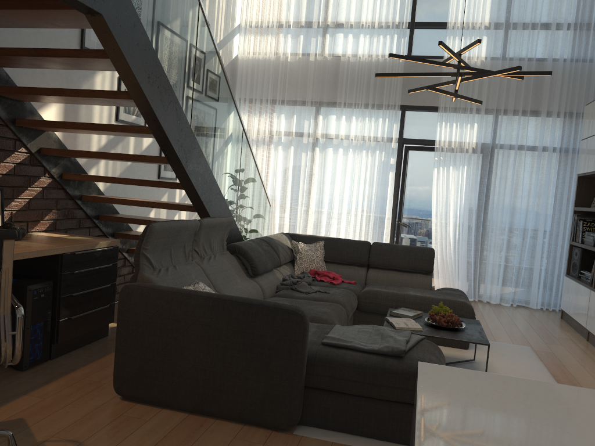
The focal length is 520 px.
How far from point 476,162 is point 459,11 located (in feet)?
6.40

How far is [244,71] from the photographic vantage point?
23.5 feet

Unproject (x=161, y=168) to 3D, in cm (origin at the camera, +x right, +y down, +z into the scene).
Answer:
(-147, -59, 558)

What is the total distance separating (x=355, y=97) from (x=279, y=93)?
105cm

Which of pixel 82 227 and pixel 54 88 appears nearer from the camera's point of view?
pixel 54 88

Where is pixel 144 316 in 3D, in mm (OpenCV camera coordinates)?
(-816, 499, 2757)

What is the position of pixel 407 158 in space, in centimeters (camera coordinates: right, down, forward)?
(153, -89, 718)

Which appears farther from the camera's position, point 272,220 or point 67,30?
point 272,220

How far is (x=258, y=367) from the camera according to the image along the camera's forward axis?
2611 mm

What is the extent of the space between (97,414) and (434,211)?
500 centimetres

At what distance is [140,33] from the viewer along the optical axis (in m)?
2.83

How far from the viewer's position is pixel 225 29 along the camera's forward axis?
687 centimetres

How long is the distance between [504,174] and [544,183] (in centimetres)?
48

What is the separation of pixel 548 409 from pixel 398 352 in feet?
5.46

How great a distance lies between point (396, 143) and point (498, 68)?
152cm

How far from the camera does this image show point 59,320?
3331 mm

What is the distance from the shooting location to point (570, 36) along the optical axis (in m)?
6.22

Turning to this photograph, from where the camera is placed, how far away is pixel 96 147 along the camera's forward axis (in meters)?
4.48

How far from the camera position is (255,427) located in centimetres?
267

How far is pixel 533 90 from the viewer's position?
21.2 ft

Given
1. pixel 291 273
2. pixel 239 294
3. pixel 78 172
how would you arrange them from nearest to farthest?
pixel 239 294
pixel 78 172
pixel 291 273

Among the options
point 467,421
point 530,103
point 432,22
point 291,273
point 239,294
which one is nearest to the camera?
point 467,421

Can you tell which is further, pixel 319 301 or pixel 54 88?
pixel 319 301
